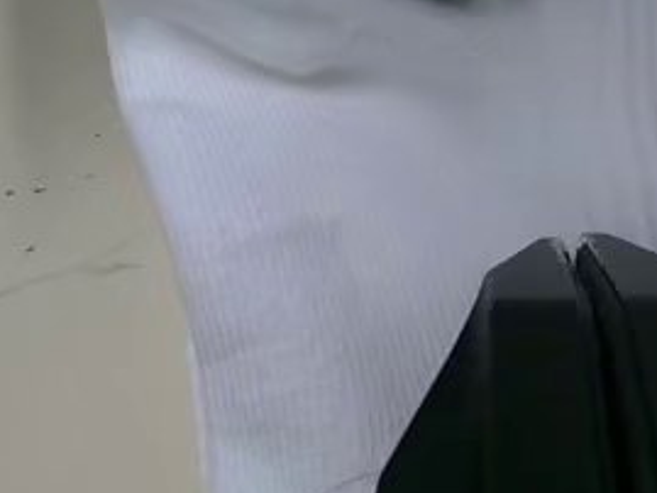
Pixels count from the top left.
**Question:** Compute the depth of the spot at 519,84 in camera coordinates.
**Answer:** 11.3 centimetres

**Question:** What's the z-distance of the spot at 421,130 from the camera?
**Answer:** 11.4 centimetres

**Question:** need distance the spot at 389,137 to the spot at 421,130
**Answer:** 0.4 centimetres

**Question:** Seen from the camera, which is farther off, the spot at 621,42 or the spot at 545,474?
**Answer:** The spot at 621,42

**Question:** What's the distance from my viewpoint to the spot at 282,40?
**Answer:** 11.8 centimetres

